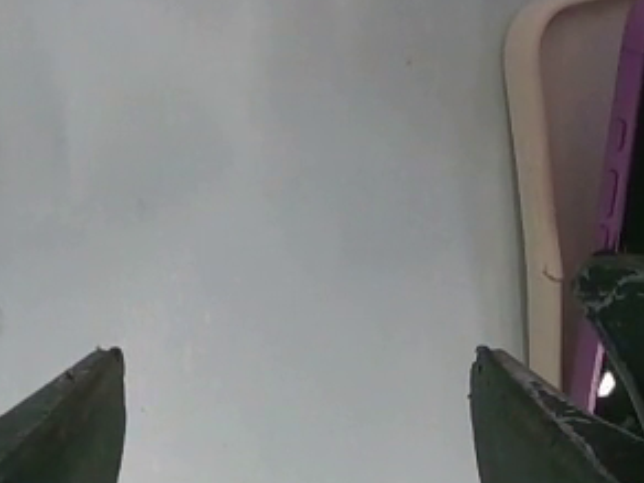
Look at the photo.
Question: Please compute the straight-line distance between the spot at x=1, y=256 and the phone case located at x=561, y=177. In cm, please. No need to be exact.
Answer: They're about 14 cm apart.

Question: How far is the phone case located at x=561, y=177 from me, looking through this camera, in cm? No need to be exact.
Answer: Roughly 23 cm from the viewpoint.

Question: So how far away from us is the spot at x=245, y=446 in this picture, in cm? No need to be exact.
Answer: The camera is 21 cm from the spot at x=245, y=446.

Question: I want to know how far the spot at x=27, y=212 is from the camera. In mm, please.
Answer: I'd estimate 169 mm.

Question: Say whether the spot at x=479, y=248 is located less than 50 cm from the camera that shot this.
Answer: yes

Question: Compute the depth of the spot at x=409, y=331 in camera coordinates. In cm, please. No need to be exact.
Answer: I'd say 22 cm.

